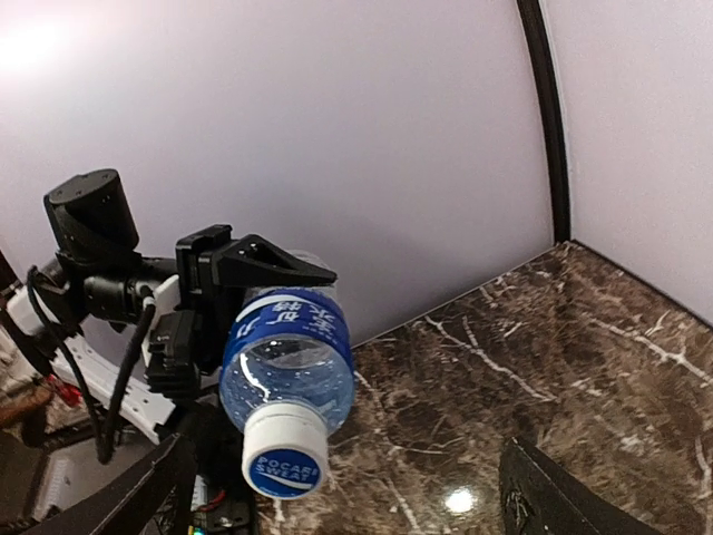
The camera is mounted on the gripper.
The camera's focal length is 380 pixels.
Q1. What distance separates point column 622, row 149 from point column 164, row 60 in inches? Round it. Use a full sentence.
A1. Taking depth into account, point column 622, row 149 and point column 164, row 60 are 28 in apart.

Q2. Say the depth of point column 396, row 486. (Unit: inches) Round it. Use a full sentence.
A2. The depth of point column 396, row 486 is 16 in.

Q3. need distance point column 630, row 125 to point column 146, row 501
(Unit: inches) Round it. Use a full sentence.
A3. A string stretched from point column 630, row 125 to point column 146, row 501 would measure 27 in.

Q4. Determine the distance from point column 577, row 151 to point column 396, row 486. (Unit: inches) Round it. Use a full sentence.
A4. Measured point to point, point column 577, row 151 and point column 396, row 486 are 25 in apart.

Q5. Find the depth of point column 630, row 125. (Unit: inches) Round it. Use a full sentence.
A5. Along the camera's viewing axis, point column 630, row 125 is 18 in out.

